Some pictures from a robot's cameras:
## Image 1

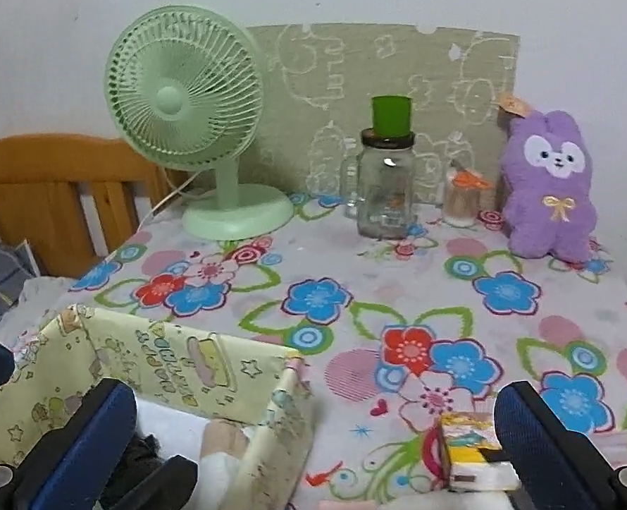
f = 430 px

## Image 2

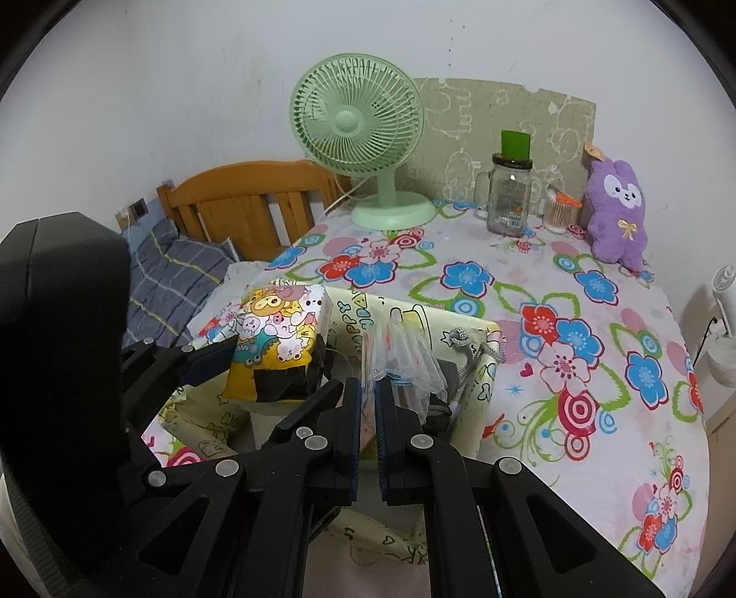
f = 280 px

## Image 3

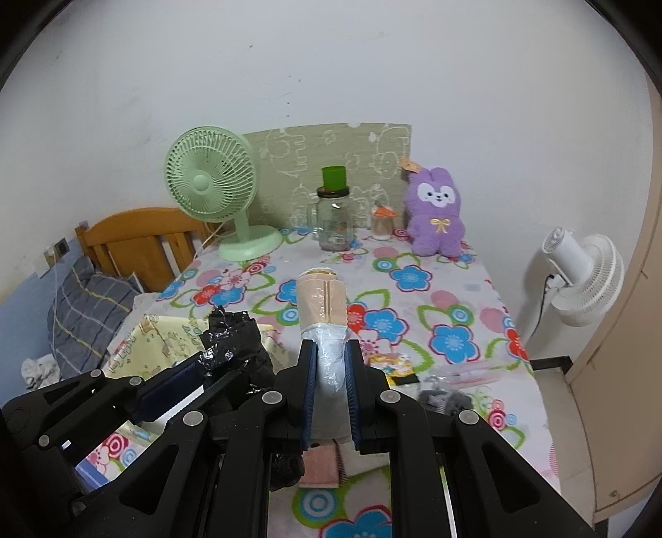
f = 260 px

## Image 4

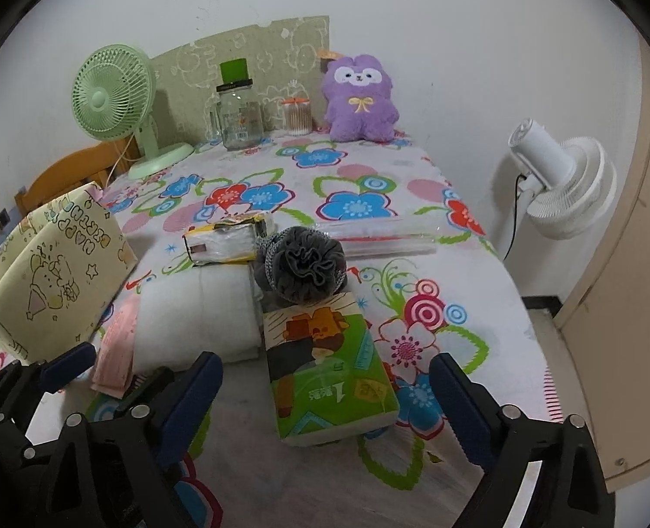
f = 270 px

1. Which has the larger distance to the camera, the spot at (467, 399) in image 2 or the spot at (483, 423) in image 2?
the spot at (467, 399) in image 2
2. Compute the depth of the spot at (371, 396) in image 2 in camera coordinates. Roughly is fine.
136 millimetres
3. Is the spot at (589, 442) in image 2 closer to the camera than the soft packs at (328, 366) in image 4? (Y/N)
N
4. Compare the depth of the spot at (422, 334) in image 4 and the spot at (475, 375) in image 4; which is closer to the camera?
the spot at (475, 375) in image 4
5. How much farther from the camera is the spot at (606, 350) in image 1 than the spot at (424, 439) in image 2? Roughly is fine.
288 millimetres
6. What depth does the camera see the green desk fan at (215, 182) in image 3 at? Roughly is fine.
432 millimetres
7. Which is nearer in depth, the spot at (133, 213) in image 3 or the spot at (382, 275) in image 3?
the spot at (382, 275) in image 3
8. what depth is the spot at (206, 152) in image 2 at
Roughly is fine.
752 millimetres
